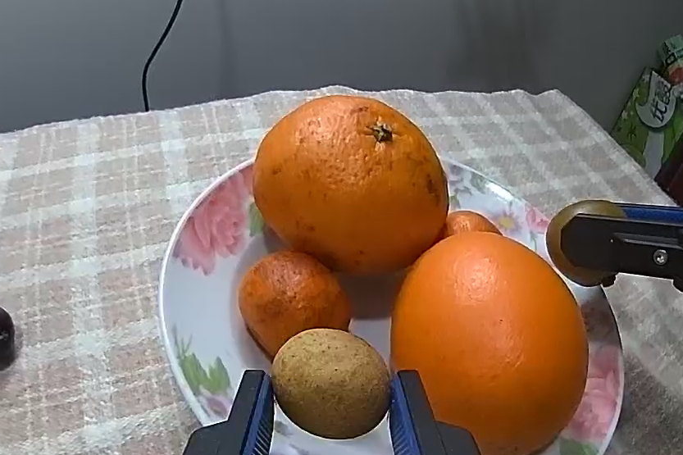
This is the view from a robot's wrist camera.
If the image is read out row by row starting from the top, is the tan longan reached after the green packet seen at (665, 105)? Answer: Yes.
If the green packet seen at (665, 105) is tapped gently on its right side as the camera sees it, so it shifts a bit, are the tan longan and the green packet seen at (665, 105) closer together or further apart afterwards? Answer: Closer together.
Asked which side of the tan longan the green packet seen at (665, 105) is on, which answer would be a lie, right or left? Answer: Left.
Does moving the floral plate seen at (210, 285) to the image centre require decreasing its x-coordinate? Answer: No.
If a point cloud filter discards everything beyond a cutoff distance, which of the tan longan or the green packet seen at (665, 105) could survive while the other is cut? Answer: The tan longan.
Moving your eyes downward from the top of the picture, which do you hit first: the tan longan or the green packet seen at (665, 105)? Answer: The green packet.
